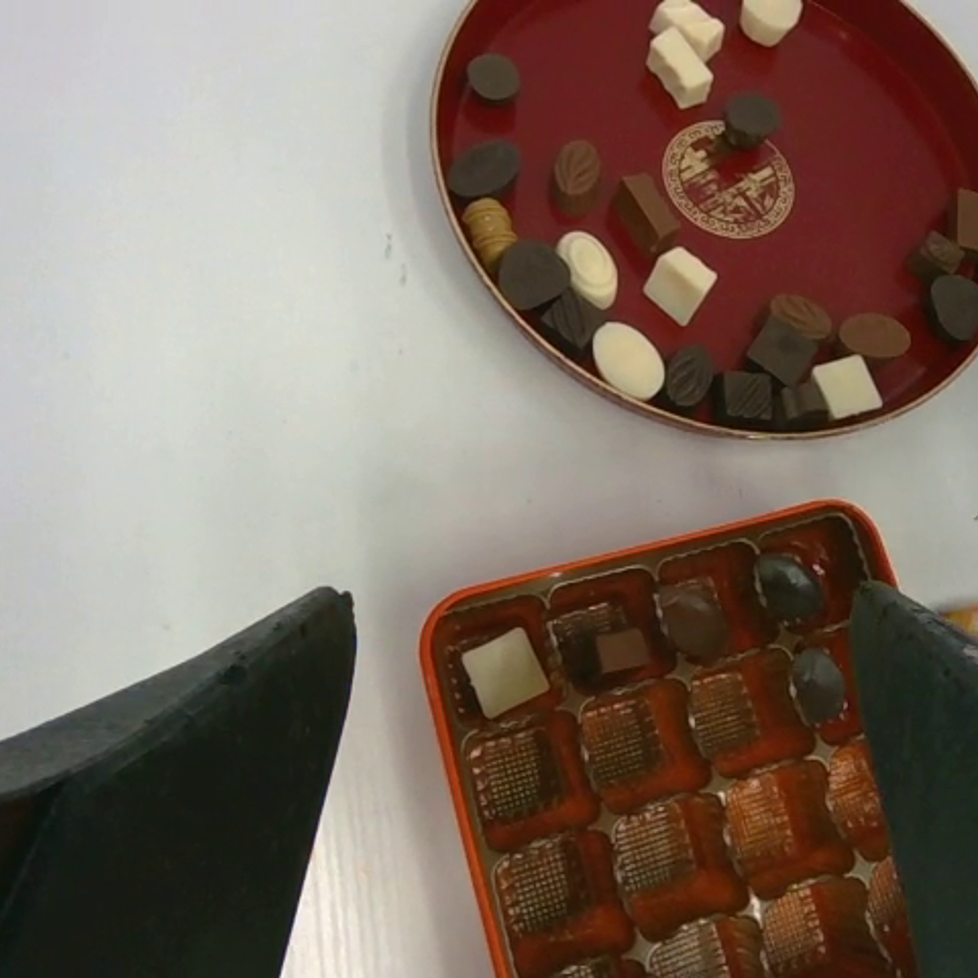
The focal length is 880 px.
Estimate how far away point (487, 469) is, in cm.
38.6
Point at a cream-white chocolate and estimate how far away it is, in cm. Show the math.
Pixel: (587, 259)
Opposite edges: (572, 232), (610, 307)
Size in the image = √((610 − 572)² + (307 − 232)²) = 84 px
Actual size ≈ 3.9 cm
Depth = focal length × actual size ÷ size in the image = 880 × 3.9 ÷ 84 = 40.9 cm
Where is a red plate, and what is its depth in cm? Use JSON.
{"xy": [887, 137], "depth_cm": 48.3}
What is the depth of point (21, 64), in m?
0.397
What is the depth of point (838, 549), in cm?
36.0
